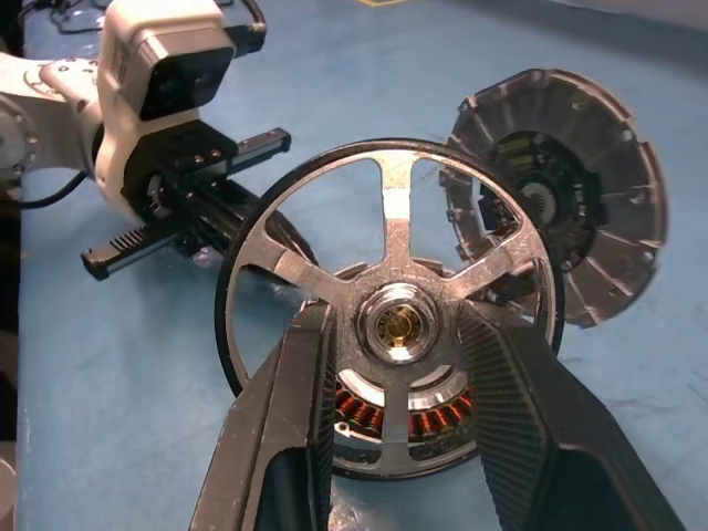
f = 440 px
| the spoked rotor at (389,304) to the spot at pixel (669,309) dist | 20 centimetres |
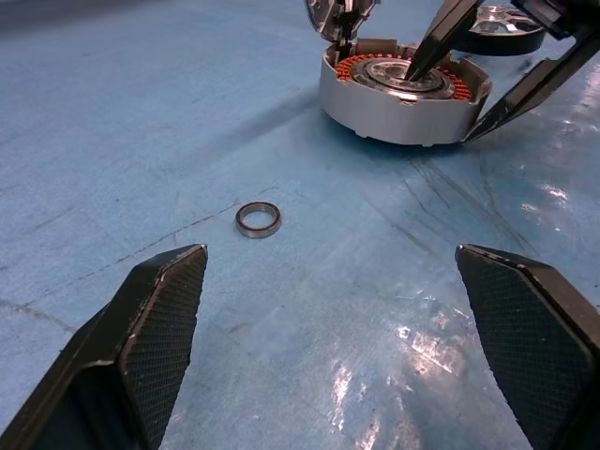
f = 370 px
| the spot at pixel (513,339) to the spot at pixel (554,232) dist | 11 centimetres |
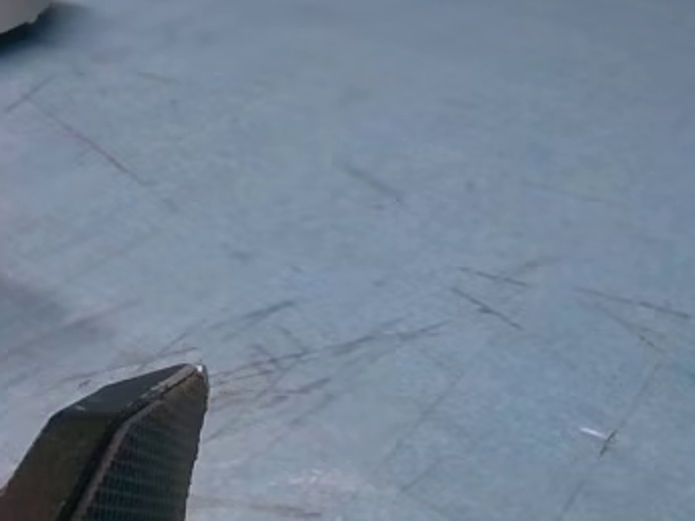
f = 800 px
| the spot at pixel (364,180) to the spot at pixel (386,445) dist | 11 centimetres |
